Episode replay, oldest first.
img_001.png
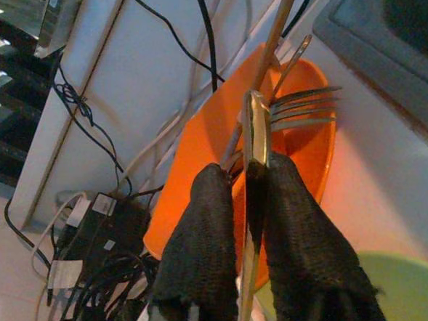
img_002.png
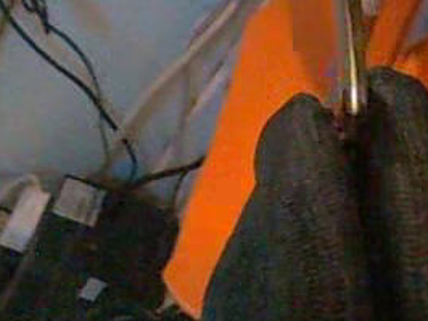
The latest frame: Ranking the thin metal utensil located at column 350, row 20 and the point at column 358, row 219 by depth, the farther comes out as the thin metal utensil located at column 350, row 20.
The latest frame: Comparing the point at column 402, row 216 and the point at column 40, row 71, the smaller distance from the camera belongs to the point at column 402, row 216.
